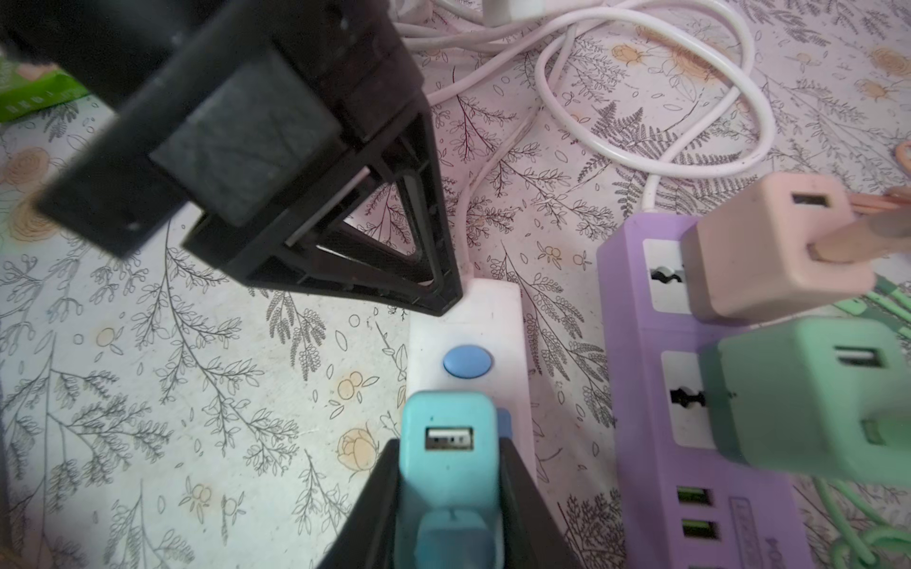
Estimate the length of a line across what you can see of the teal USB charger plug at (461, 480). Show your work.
Physical size ~ 2.4 cm
Edges: (399, 480), (498, 480)
Size in the image = 498 - 399 = 99 px
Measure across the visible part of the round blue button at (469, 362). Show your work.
Physical size ~ 2.0 cm
Edges: (442, 362), (492, 362)
Size in the image = 492 - 442 = 50 px
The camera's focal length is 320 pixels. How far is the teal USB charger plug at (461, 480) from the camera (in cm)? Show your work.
Depth = focal length * physical size / size in the image = 320 * 2.4 / 99 = 7.8 cm
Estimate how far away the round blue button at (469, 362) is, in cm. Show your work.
Depth = focal length * physical size / size in the image = 320 * 2.0 / 50 = 12.8 cm
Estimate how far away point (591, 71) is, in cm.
23.5
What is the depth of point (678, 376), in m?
0.130
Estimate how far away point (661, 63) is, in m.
0.239
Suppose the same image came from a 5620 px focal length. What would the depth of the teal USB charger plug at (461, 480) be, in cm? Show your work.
Depth = focal length * physical size / size in the image = 5620 * 2.4 / 99 = 136.2 cm
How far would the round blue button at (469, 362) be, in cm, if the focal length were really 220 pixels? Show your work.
Depth = focal length * physical size / size in the image = 220 * 2.0 / 50 = 8.8 cm
